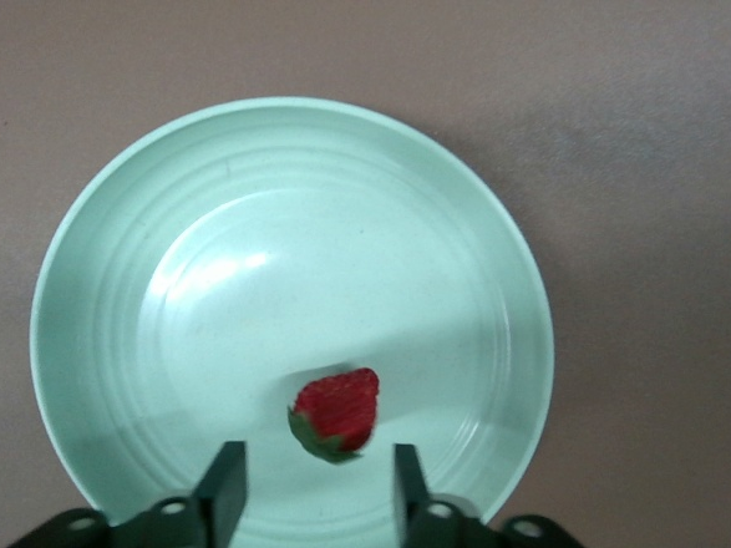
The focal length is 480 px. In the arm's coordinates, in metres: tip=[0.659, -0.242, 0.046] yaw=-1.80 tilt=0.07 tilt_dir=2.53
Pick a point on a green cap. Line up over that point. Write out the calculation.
Green cap: pixel (313, 436)
Where the gripper would land: (321, 471)
Gap right in the image ≈ -0.002 m
Gap up in the image ≈ 0.014 m
Image right, in the arm's axes = (cos(yaw), sin(yaw)) = (cos(-1.80), sin(-1.80)) = (-0.227, -0.974)
Image up, in the arm's axes = (-sin(yaw), cos(yaw)) = (0.974, -0.227)
Move = gap right × image right + gap up × image up = -0.002 × (-0.227, -0.974) + 0.014 × (0.974, -0.227) = (0.014, -0.001) m
New position = tip + move = (0.659, -0.242) + (0.014, -0.001) = (0.673, -0.243) m
Distance to move = √(0.014² + (-0.001)²) = 0.014 m
Already lined up (within 0.02 m)? 0.014 < 0.02, so yes
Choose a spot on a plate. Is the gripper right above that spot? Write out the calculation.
Plate: pixel (108, 226)
Where the gripper would land: (321, 471)
Gap right in the image ≈ -0.081 m
Gap up in the image ≈ 0.090 m
Image right, in the arm's axes = (cos(yaw), sin(yaw)) = (cos(-1.80), sin(-1.80)) = (-0.227, -0.974)
Image up, in the arm's axes = (-sin(yaw), cos(yaw)) = (0.974, -0.227)
Move = gap right × image right + gap up × image up = -0.081 × (-0.227, -0.974) + 0.090 × (0.974, -0.227) = (0.106, 0.058) m
New position = tip + move = (0.659, -0.242) + (0.106, 0.058) = (0.765, -0.184) m
Distance to move = √(0.106² + 0.058²) = 0.121 m
Lined up (within 0.02 m)? 0.121 ≥ 0.02, so no
